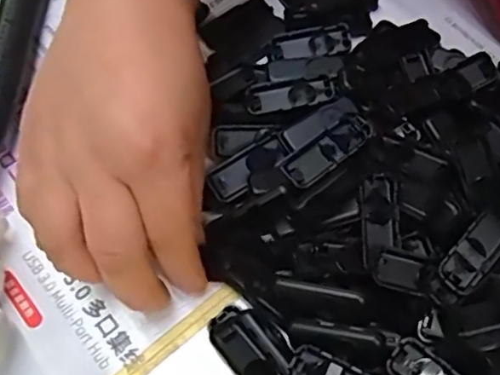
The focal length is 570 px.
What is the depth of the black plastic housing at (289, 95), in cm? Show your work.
Edge pixels: (245, 103), (334, 87)
Actual span ~ 4.9 cm
Span in pixels = sqrt((334 - 245)**2 + (103 - 87)**2) = 90 px
Depth = focal length * actual span / span in pixels = 570 * 4.9 / 90 = 31.0 cm
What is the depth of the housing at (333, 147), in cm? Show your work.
Edge pixels: (291, 181), (367, 121)
Actual span ~ 4.8 cm
Span in pixels = sqrt((367 - 291)**2 + (181 - 121)**2) = 97 px
Depth = focal length * actual span / span in pixels = 570 * 4.8 / 97 = 28.2 cm
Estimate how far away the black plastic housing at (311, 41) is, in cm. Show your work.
Edge pixels: (271, 49), (351, 37)
Actual span ~ 4.7 cm
Span in pixels = sqrt((351 - 271)**2 + (49 - 37)**2) = 81 px
Depth = focal length * actual span / span in pixels = 570 * 4.7 / 81 = 33.1 cm
